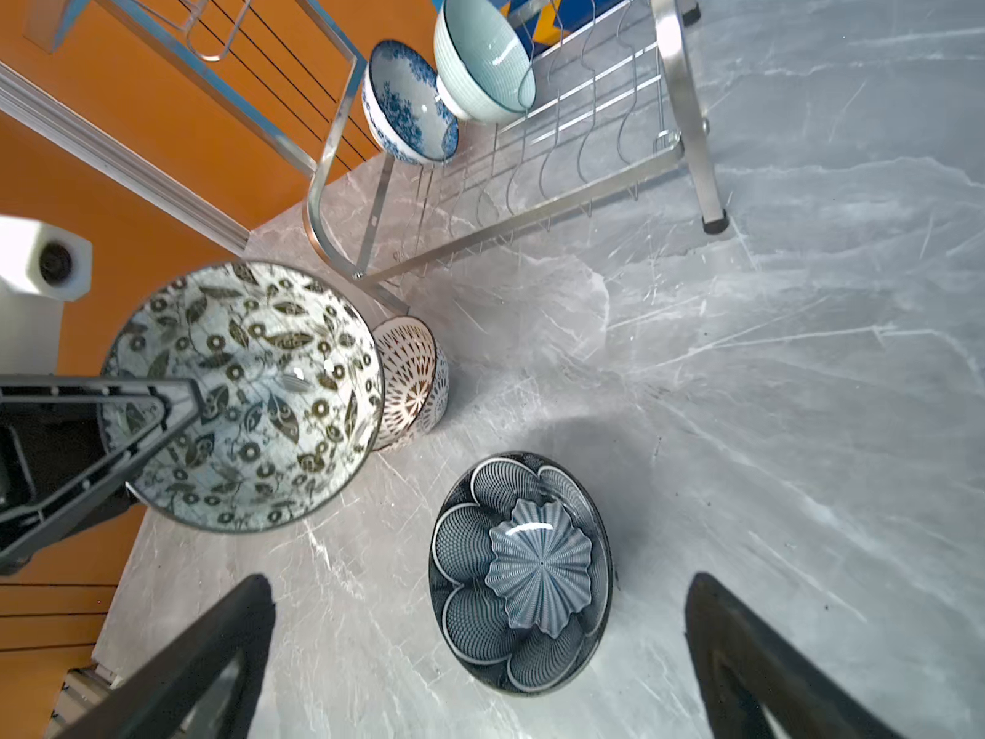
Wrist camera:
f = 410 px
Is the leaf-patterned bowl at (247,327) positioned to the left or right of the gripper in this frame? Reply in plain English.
The leaf-patterned bowl at (247,327) lies to the gripper's left.
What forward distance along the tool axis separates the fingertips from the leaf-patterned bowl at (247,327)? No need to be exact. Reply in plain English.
The axial distance from the jaws to the leaf-patterned bowl at (247,327) is 138mm.
